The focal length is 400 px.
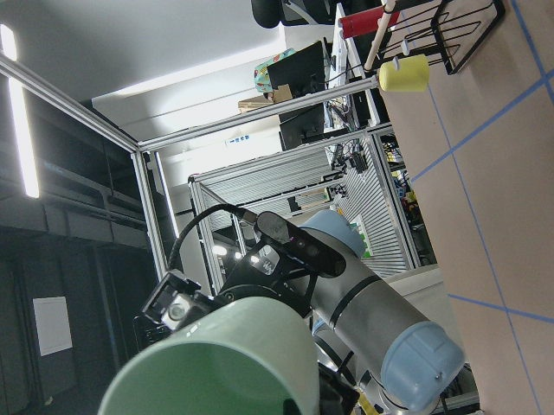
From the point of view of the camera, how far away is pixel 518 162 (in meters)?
0.726

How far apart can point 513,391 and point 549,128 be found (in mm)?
751

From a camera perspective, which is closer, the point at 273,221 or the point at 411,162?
the point at 273,221

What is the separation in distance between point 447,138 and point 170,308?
88.2cm

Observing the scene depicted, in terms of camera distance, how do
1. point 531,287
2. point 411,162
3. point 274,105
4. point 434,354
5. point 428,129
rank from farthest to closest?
point 274,105 → point 411,162 → point 428,129 → point 531,287 → point 434,354

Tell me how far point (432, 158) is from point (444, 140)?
121 millimetres

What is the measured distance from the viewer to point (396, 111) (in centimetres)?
133.6

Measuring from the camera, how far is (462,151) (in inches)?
36.81

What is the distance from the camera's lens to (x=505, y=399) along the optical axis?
1102 millimetres

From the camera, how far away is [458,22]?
0.787 metres

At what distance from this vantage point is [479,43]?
0.737m

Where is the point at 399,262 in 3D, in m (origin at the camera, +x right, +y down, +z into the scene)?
(0.623, 0.288, 2.036)

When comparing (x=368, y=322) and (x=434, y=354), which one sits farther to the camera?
(x=368, y=322)

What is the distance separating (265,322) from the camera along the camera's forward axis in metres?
0.214

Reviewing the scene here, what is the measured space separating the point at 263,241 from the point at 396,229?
1685 mm

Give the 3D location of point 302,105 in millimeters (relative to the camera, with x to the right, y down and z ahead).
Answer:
(93, -372, 1470)

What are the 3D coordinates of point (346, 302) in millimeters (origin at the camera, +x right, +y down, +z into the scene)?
(68, 94, 392)

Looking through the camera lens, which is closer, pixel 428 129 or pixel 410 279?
pixel 428 129

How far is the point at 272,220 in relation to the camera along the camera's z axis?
36.8 centimetres

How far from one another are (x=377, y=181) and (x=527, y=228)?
50.23 inches

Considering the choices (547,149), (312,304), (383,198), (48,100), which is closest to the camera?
(312,304)

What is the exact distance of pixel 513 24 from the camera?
63.2 cm

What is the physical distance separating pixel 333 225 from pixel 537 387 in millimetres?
784
